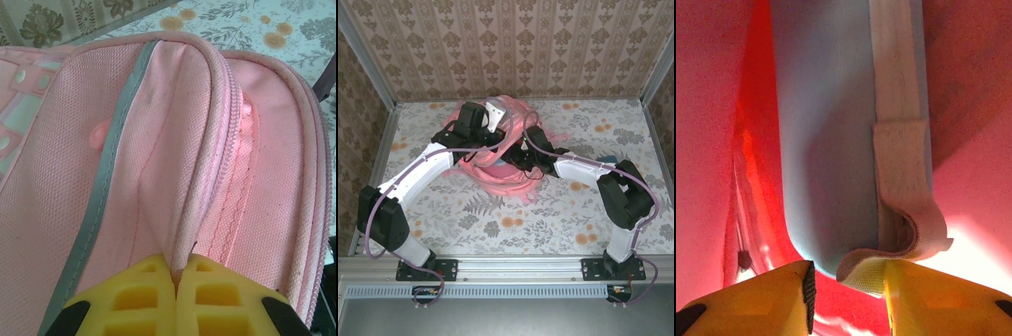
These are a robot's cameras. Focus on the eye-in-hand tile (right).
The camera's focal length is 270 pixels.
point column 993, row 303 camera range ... 61 mm
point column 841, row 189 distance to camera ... 102 mm
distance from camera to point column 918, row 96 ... 98 mm
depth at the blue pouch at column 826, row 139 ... 104 mm
